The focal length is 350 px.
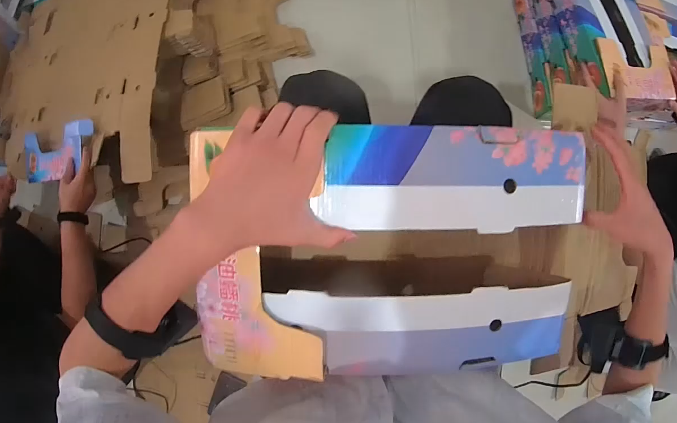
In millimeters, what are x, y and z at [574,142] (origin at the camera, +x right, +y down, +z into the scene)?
(238, -62, 285)

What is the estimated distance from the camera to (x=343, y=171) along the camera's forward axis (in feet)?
0.982

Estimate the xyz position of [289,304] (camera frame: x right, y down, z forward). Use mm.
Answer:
(-46, 89, 320)

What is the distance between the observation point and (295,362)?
317 millimetres

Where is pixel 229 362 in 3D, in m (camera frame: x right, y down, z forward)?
(-0.112, 0.162, 0.329)

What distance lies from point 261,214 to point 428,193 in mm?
145

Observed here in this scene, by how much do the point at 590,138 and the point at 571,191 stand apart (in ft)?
0.484

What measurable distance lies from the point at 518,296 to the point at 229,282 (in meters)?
0.282

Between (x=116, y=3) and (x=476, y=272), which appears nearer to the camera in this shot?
(x=476, y=272)

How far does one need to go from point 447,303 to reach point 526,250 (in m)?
0.154

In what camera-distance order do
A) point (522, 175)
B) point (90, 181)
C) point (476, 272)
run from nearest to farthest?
point (522, 175) → point (476, 272) → point (90, 181)

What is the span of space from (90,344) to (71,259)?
1.407 feet

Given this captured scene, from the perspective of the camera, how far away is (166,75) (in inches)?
27.13

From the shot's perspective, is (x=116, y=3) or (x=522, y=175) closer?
(x=522, y=175)

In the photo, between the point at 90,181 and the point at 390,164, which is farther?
the point at 90,181

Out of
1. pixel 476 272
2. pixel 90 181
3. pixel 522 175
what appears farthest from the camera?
pixel 90 181

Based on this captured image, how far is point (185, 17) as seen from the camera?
2.074 ft

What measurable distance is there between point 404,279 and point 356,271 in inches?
2.25

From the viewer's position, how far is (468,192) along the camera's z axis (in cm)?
29.9

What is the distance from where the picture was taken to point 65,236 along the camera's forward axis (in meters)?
0.547

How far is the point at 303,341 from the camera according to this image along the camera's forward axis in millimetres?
311

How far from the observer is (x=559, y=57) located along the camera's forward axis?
2.103 ft

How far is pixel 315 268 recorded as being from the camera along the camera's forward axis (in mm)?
399
